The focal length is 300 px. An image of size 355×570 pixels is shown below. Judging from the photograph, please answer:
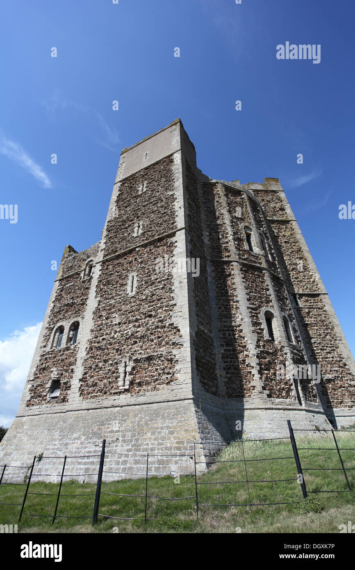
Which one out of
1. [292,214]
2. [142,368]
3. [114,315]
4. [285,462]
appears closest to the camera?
[285,462]

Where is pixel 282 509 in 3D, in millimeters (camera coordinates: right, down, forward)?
(1848, 3967, 5270)

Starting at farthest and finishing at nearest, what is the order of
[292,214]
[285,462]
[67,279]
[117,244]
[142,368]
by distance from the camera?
[292,214], [67,279], [117,244], [142,368], [285,462]

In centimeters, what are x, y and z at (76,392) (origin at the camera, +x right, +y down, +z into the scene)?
(-407, 434, 1204)

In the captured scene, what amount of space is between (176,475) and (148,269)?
7.92 m

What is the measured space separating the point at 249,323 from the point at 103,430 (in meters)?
7.10

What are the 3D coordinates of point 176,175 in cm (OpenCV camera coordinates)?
(-8, -580, 1580)

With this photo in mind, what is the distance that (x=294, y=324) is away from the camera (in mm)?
14625

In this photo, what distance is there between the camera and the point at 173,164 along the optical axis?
1655 centimetres

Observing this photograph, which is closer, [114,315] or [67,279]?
[114,315]

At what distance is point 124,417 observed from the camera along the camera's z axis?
1005 cm

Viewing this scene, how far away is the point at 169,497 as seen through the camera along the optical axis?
642cm

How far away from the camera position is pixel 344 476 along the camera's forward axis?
6.05 m

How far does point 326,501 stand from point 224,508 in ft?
5.99

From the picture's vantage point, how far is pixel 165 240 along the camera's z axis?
13477 millimetres

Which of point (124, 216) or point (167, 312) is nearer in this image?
point (167, 312)

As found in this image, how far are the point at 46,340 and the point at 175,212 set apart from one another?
31.2ft

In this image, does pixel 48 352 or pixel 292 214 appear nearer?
pixel 48 352

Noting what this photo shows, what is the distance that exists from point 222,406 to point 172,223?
804 cm

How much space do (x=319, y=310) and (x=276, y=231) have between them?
6496 millimetres

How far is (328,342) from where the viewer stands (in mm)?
16266

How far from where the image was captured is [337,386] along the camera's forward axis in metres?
14.9

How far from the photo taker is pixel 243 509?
18.0 ft
